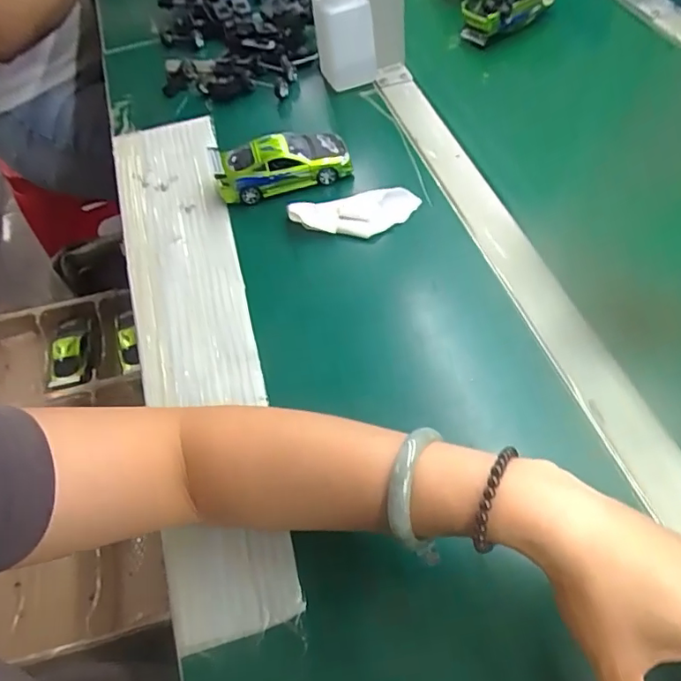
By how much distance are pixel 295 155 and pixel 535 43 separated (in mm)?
395

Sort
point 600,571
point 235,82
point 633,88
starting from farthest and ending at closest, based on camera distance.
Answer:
point 633,88 > point 235,82 > point 600,571

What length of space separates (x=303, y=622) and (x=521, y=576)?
13.3 cm

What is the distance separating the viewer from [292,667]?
11.40 inches

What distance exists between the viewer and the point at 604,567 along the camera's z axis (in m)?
0.211

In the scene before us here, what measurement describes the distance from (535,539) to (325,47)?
58.2 cm

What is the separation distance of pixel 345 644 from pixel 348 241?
0.333 meters

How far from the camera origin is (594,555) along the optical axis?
0.699ft

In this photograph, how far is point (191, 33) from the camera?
2.444ft

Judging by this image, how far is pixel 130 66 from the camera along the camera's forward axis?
28.81 inches

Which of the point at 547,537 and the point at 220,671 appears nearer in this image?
the point at 547,537

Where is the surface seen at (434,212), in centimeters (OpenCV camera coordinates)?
(8.6, -11.5, 48.7)

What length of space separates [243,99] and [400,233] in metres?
0.299

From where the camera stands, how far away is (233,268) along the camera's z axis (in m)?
0.478

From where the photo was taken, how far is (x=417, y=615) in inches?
11.63

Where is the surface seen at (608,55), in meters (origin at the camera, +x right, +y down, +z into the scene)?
(0.359, -0.378, 0.723)

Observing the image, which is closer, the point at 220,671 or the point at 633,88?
the point at 220,671

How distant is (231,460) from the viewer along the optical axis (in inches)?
11.45

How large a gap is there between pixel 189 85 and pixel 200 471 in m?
0.541

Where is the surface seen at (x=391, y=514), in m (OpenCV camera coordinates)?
(0.025, 0.087, 0.253)

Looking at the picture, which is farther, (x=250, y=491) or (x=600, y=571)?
(x=250, y=491)

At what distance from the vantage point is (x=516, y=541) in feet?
0.749

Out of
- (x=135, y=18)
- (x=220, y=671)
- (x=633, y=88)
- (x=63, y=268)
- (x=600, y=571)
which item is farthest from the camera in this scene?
(x=63, y=268)
